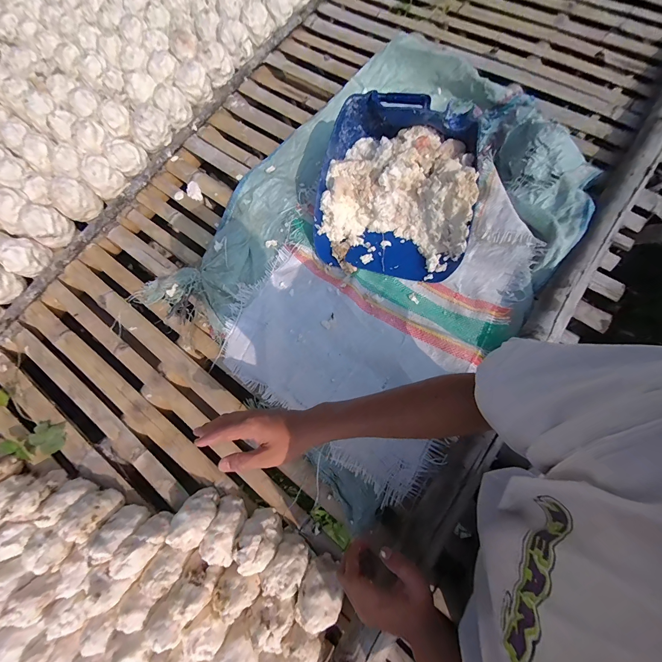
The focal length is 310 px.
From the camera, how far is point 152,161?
2.633 feet

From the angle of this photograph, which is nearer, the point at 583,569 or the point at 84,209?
the point at 583,569

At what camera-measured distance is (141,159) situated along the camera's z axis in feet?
2.498

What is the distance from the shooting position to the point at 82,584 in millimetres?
487

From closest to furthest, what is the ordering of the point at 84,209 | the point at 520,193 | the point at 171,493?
the point at 171,493 → the point at 520,193 → the point at 84,209

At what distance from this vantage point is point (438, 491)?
47.4cm

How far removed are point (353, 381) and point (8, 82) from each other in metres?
1.120

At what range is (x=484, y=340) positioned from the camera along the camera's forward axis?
581mm

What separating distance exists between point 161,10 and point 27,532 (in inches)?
49.37

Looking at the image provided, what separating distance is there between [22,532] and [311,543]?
47.4cm

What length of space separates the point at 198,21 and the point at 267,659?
1370 mm

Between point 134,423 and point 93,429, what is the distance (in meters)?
0.083

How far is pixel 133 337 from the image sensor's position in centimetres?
68.0

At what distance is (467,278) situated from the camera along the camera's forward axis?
25.08 inches

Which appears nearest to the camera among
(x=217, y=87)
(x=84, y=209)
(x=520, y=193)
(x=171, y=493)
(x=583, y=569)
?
(x=583, y=569)

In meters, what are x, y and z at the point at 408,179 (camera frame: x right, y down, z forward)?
(0.153, -0.300, 0.622)

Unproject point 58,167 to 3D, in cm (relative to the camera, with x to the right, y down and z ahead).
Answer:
(-64.1, -38.6, 73.9)

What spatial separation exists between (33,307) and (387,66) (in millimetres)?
1014

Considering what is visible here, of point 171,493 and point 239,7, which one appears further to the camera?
point 239,7

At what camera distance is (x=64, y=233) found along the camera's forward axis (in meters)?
0.730

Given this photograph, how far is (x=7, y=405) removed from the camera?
641 millimetres

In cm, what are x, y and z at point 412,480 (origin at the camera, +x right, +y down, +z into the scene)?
(13.5, 24.7, 52.0)

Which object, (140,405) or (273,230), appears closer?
(140,405)
